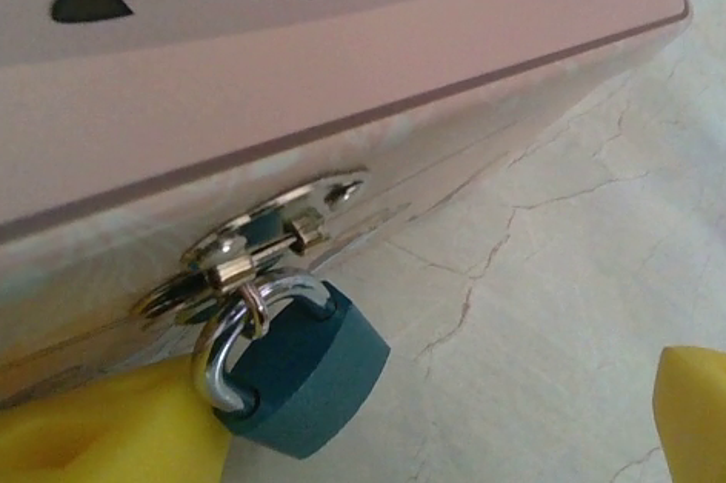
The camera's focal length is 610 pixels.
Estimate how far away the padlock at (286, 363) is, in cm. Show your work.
Real size ≈ 2.4 cm
Edge pixels: (225, 425), (350, 300)
Size in the image = √((350 - 225)² + (425 - 300)²) = 177 px
Depth = focal length · real size / size in the image = 610 · 2.4 / 177 = 8.3 cm
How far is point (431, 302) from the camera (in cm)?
16.1
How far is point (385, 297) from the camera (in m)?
0.154
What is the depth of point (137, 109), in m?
0.048
